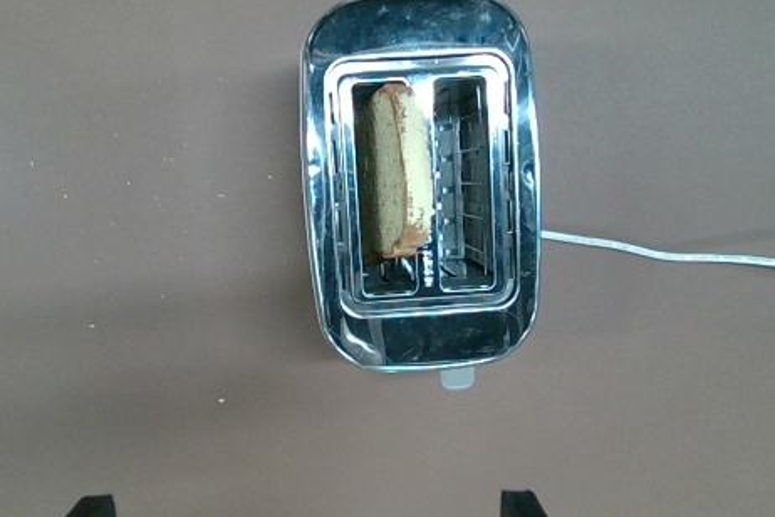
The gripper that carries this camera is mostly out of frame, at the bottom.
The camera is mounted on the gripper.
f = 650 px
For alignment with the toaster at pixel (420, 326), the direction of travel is right.
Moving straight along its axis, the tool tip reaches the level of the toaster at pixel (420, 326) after 26.7 centimeters.
